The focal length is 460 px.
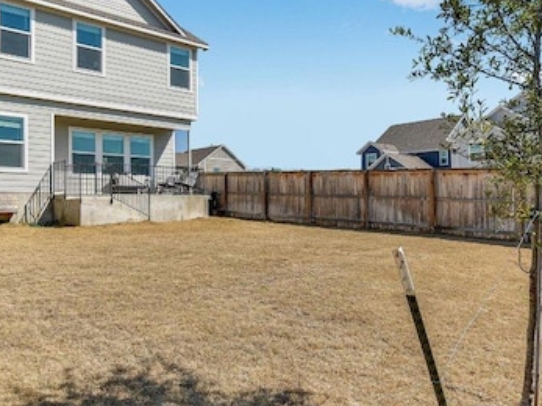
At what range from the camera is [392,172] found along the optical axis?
1417 centimetres

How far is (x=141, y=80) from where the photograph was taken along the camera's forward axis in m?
15.6

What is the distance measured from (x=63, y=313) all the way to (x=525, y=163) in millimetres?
4635

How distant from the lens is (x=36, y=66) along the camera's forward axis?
1312 centimetres

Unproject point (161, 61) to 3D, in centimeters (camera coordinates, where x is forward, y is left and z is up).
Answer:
(1615, 394, 508)

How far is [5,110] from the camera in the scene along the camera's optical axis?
1265cm

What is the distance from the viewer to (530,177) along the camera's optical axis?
2546 mm

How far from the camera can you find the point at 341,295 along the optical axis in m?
6.09

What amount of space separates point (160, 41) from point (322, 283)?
41.1ft

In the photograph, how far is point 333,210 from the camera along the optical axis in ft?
50.5

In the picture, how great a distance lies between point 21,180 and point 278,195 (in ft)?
27.4

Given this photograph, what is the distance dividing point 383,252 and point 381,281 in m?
2.93

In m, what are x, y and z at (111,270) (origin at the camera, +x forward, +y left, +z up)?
(7.22, 2.52, -1.06)

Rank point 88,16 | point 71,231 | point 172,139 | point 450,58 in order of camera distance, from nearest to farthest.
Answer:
point 450,58 → point 71,231 → point 88,16 → point 172,139

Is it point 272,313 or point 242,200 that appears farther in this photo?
point 242,200

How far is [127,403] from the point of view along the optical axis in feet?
10.4

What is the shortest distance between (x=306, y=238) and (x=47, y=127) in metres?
8.40

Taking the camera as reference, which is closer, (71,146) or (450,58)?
(450,58)

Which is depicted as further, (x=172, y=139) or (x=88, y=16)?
(x=172, y=139)

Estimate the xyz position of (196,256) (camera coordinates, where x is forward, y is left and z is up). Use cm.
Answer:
(864, 142, -99)

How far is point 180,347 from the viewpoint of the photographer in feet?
13.8

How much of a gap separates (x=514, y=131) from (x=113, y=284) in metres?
5.31

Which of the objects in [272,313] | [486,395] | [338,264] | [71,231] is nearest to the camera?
[486,395]
